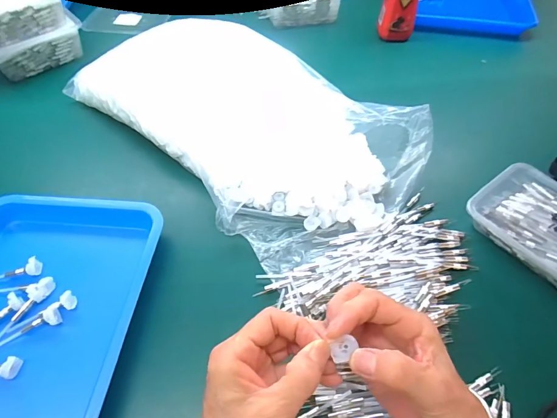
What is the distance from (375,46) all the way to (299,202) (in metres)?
0.530

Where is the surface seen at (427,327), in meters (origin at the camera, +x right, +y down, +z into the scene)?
(0.102, 0.081, 0.247)

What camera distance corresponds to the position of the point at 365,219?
43.4cm

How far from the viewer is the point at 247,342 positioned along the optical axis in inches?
9.07

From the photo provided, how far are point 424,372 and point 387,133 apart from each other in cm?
34.4

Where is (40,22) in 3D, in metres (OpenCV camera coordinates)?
(-0.406, -0.319, 0.615)

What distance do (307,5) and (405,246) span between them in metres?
0.560

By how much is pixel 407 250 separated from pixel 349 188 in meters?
0.104

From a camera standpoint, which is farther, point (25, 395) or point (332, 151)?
point (332, 151)

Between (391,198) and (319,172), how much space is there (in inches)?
3.85

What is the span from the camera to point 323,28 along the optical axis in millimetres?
776

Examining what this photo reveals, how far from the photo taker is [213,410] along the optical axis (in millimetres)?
213

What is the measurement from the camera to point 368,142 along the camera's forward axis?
0.503 m

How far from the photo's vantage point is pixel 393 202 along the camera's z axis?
0.455 m

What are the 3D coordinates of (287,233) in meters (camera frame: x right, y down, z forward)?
(0.011, 0.030, 0.435)

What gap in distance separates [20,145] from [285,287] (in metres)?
0.492

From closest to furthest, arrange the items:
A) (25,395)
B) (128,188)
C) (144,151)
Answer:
1. (25,395)
2. (128,188)
3. (144,151)

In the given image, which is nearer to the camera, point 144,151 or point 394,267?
point 394,267

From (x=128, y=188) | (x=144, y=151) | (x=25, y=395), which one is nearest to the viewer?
(x=25, y=395)

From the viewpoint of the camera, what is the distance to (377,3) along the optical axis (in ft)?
2.437

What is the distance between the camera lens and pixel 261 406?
0.686 feet

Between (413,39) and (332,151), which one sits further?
(413,39)

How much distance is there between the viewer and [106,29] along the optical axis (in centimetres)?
74.6
